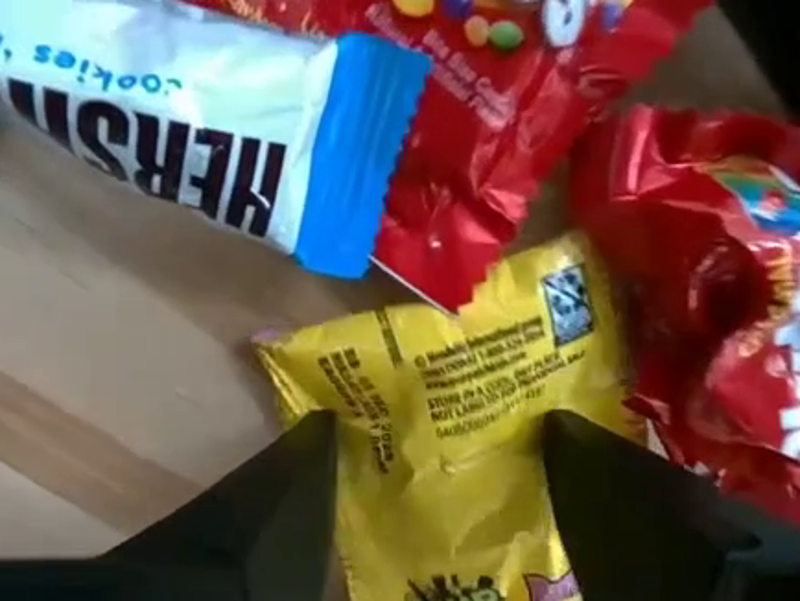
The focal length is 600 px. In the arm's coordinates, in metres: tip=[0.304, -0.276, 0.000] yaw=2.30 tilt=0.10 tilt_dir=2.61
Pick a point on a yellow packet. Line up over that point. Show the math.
Yellow packet: at (474, 399)
Where the gripper would land: (450, 432)
Error right in the image ≈ 0.001 m
Error up in the image ≈ 0.012 m
Image right, in the arm's axes = (cos(yaw), sin(yaw)) = (cos(2.30), sin(2.30)) = (-0.666, 0.746)
Image up, in the arm's axes = (-sin(yaw), cos(yaw)) = (-0.746, -0.666)
Move = error right × image right + error up × image up = 0.001 × (-0.666, 0.746) + 0.012 × (-0.746, -0.666) = (-0.010, -0.007) m
Target = tip + move = (0.304, -0.276) + (-0.010, -0.007) = (0.294, -0.283) m
Length of the move = √((-0.010)² + (-0.007)²) = 0.012 m
Lined up before moving (within 0.02 m)? 0.012 < 0.02, so yes
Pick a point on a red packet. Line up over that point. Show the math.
Red packet: at (789, 351)
Where the gripper would land: (450, 432)
Error right in the image ≈ 0.049 m
Error up in the image ≈ 0.020 m
Image right, in the arm's axes = (cos(yaw), sin(yaw)) = (cos(2.30), sin(2.30)) = (-0.666, 0.746)
Image up, in the arm's axes = (-sin(yaw), cos(yaw)) = (-0.746, -0.666)
Move = error right × image right + error up × image up = 0.049 × (-0.666, 0.746) + 0.020 × (-0.746, -0.666) = (-0.048, 0.023) m
Target = tip + move = (0.304, -0.276) + (-0.048, 0.023) = (0.256, -0.253) m
Length of the move = √((-0.048)² + 0.023²) = 0.053 m
Lined up before moving (within 0.02 m)? 0.053 ≥ 0.02, so no
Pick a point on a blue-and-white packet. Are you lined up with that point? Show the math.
Blue-and-white packet: at (142, 128)
Where the gripper would land: (450, 432)
Error right in the image ≈ -0.041 m
Error up in the image ≈ 0.053 m
Image right, in the arm's axes = (cos(yaw), sin(yaw)) = (cos(2.30), sin(2.30)) = (-0.666, 0.746)
Image up, in the arm's axes = (-sin(yaw), cos(yaw)) = (-0.746, -0.666)
Move = error right × image right + error up × image up = -0.041 × (-0.666, 0.746) + 0.053 × (-0.746, -0.666) = (-0.012, -0.066) m
Target = tip + move = (0.304, -0.276) + (-0.012, -0.066) = (0.292, -0.342) m
Length of the move = √((-0.012)² + (-0.066)²) = 0.067 m
Lined up (within 0.02 m)? 0.067 ≥ 0.02, so no
